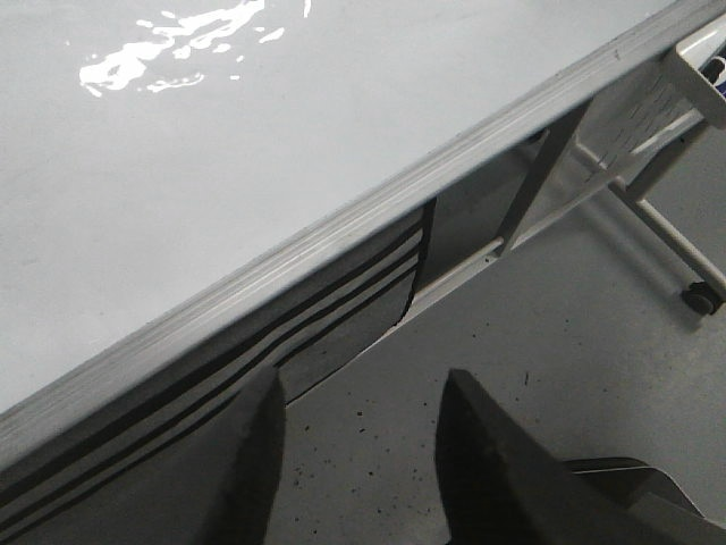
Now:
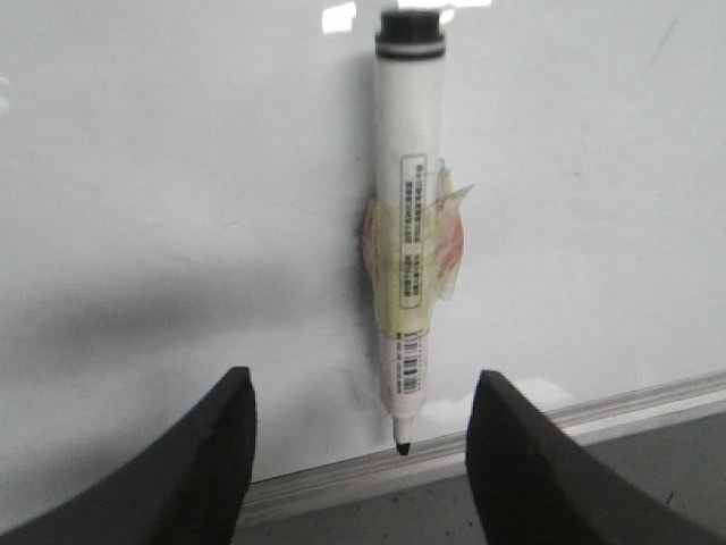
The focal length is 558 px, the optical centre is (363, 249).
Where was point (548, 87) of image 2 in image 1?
out of view
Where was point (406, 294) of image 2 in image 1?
out of view
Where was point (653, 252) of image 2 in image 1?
[257, 99]
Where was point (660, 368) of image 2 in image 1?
[320, 203]
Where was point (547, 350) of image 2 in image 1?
[209, 212]
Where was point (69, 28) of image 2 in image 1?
out of view
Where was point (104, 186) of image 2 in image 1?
out of view
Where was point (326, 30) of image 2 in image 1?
out of view
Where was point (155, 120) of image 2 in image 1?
out of view
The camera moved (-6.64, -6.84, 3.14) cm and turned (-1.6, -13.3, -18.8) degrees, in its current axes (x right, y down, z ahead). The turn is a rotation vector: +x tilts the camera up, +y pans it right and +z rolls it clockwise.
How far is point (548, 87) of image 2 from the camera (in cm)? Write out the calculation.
Same point in image 1: out of view, so can't triangulate
Depth by eye ≈ 15.7 cm
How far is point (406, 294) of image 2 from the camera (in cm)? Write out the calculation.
Same point in image 1: out of view, so can't triangulate
Depth by eye ≈ 15.4 cm
